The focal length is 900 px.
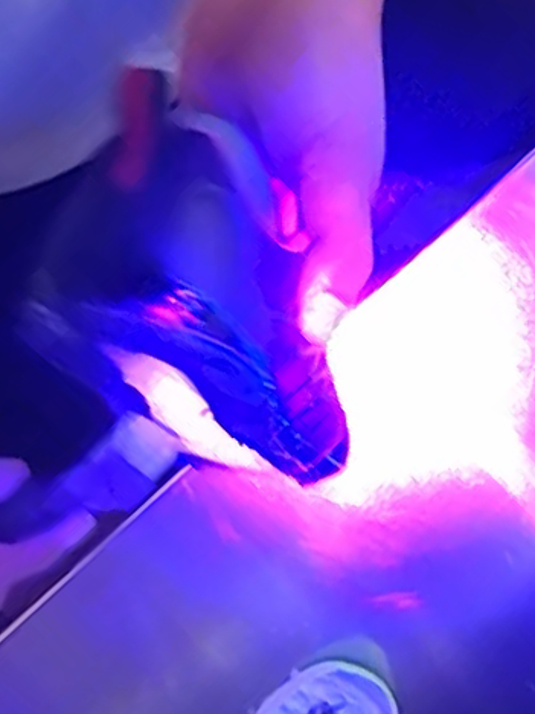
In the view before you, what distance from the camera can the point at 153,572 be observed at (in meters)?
0.995

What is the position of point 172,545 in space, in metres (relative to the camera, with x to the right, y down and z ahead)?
(-0.096, 0.201, 1.013)

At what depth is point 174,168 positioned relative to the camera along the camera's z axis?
228mm

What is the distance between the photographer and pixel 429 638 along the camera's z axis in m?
0.713

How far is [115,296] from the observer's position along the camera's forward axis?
220 mm

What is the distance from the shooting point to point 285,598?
1001mm

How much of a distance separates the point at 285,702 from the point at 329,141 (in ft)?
1.128

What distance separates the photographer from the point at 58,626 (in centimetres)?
94.6

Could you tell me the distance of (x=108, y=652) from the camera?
948 millimetres

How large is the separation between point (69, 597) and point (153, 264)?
0.811 m

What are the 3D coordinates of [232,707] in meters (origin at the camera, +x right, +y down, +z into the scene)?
(-0.030, 0.354, 0.956)

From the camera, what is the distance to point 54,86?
44.6 cm

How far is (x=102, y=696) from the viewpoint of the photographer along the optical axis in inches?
36.28

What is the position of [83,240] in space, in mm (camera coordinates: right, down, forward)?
(-44, -29, 232)
